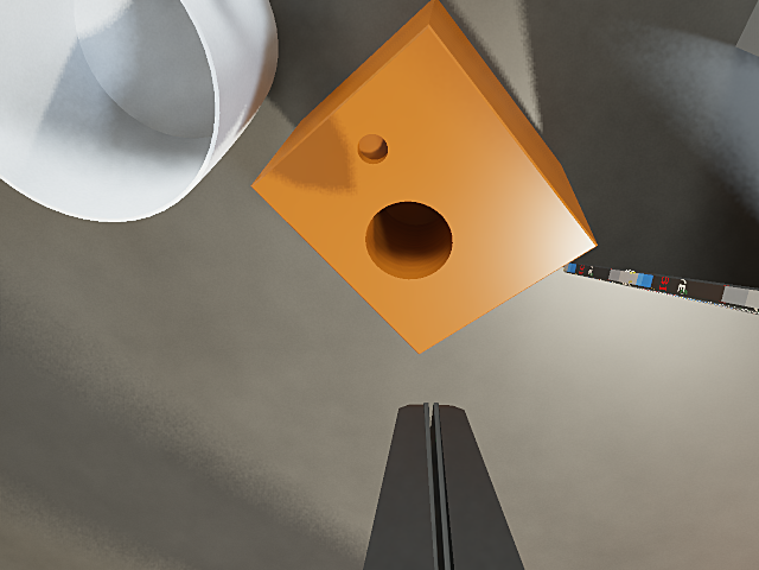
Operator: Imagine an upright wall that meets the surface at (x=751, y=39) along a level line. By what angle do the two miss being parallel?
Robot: 0°
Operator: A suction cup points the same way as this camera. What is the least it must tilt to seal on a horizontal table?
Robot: 32°
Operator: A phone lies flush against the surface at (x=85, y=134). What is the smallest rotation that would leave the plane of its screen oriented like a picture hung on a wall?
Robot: 3°
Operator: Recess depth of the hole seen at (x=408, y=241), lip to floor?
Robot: 0.034 m
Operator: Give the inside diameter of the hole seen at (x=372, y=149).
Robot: 0.008 m
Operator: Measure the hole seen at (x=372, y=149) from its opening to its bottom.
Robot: 0.003 m
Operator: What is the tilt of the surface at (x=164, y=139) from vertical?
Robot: 7°
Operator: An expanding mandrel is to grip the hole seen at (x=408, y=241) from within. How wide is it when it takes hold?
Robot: 0.023 m
